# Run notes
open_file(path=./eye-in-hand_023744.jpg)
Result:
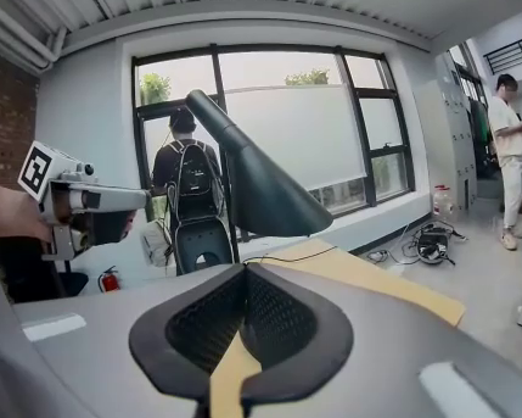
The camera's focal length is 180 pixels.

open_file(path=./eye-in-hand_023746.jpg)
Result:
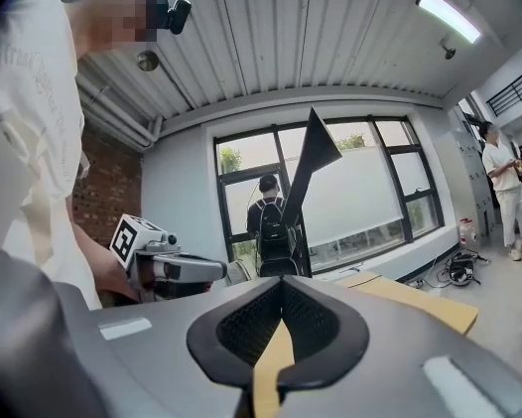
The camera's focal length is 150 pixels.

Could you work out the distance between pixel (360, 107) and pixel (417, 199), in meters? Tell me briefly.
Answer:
Around 1.84 meters.
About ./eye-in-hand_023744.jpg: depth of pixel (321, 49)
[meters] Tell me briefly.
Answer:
1.82 meters or so.
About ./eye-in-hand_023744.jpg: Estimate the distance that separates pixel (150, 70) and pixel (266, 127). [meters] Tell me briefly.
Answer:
Looks like 1.49 meters.
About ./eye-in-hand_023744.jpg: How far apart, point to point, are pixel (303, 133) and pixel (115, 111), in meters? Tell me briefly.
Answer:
Roughly 1.99 meters in a straight line.
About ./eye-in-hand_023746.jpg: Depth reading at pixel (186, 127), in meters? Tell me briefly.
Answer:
It's 2.00 meters away.
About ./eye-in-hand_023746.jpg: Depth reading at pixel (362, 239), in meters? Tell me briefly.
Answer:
I'd say 1.80 meters.
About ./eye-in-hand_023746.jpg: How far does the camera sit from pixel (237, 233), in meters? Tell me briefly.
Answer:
2.01 meters, roughly.
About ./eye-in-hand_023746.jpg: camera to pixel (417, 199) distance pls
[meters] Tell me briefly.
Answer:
Looks like 1.74 meters.
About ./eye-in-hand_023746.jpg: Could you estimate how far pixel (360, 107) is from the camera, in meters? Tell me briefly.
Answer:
1.74 meters, roughly.
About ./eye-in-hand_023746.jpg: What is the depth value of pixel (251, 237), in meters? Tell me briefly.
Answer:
I'd estimate 1.97 meters.
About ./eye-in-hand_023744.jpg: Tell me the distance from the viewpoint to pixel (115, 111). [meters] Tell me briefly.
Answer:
Roughly 1.23 meters from the viewpoint.
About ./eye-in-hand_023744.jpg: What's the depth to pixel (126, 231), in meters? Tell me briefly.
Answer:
Around 0.26 meters.
